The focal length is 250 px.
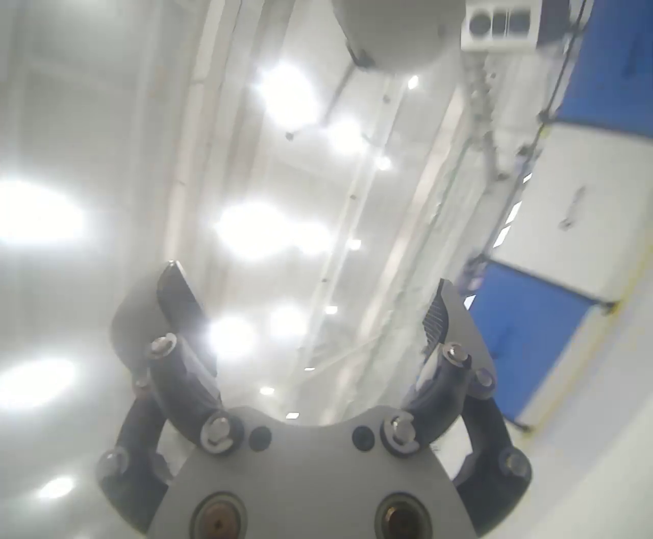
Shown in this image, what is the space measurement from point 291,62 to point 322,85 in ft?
2.852

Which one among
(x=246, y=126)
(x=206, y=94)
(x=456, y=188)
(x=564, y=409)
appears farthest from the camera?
(x=456, y=188)

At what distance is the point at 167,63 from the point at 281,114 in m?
2.061

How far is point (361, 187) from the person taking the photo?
470.9 cm

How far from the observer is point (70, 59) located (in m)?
2.650

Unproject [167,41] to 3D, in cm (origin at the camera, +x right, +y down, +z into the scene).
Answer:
(-247.6, -375.7, 368.1)

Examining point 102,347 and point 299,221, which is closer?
point 102,347

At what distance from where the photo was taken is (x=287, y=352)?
4726 mm

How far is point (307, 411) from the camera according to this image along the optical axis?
512.8 cm

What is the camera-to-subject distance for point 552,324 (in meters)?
2.213

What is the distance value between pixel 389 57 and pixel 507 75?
6.247m

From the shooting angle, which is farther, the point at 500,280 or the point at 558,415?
the point at 500,280

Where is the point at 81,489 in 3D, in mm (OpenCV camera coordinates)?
(-3397, 3168, 3052)

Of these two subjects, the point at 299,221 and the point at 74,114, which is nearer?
the point at 74,114

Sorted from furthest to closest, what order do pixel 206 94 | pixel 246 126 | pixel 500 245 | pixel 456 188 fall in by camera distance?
1. pixel 456 188
2. pixel 246 126
3. pixel 206 94
4. pixel 500 245

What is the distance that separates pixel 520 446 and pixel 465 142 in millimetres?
5590

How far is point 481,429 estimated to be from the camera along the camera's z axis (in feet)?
0.243

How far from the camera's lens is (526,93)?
3908 millimetres

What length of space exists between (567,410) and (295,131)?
5437 millimetres

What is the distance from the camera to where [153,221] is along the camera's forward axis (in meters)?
3.765

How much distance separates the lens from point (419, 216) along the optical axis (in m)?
5.463

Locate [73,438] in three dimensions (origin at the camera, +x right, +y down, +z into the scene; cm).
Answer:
(-328.1, 225.9, 294.0)

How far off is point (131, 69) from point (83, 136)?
4.341 feet
